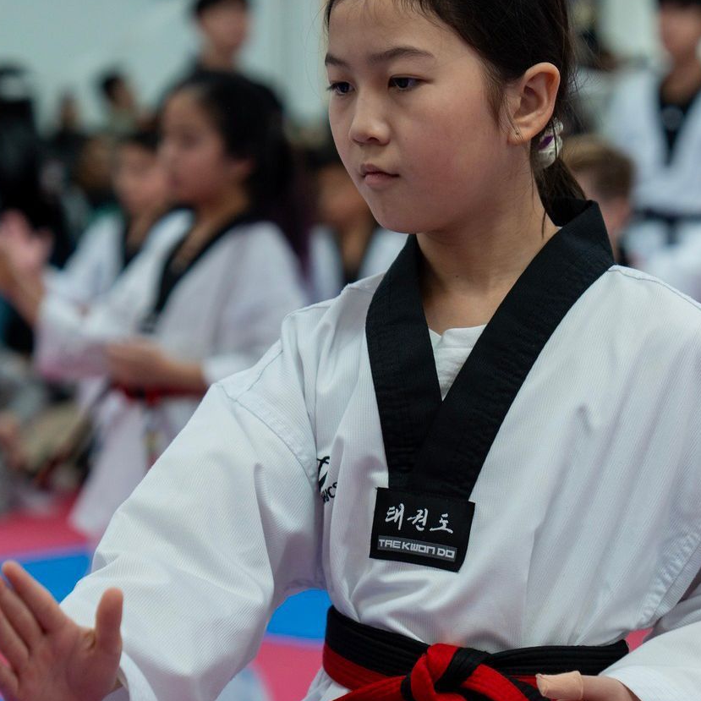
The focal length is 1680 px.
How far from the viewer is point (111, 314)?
3.95m

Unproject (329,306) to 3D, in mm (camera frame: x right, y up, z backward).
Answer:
(-25, 51, -1967)

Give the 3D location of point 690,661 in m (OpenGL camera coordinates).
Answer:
(0.34, -0.32, -1.70)

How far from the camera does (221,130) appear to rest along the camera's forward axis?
3813mm

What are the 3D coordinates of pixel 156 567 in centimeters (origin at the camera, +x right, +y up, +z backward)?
(-20, -22, -172)

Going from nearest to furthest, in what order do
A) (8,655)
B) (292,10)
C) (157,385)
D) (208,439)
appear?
(8,655)
(208,439)
(157,385)
(292,10)

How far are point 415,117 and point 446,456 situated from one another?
35 cm

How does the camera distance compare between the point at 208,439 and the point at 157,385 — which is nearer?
the point at 208,439

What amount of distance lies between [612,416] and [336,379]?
0.31m

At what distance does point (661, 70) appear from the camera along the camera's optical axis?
8.54 meters

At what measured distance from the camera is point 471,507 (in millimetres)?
1734

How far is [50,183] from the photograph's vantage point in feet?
32.5

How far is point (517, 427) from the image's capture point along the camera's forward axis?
1761 millimetres

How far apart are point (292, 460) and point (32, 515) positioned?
6932 millimetres

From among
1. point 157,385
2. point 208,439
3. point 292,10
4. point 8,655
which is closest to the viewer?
point 8,655

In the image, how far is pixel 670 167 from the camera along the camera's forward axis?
7.88 m

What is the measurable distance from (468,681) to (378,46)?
0.66 m

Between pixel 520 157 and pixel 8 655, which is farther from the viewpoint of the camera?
pixel 520 157

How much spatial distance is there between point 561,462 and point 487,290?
0.25m

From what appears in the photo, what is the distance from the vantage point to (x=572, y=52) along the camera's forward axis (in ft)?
6.33

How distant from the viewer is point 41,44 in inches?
433

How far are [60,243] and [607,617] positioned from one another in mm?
8473

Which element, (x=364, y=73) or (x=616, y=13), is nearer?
(x=364, y=73)
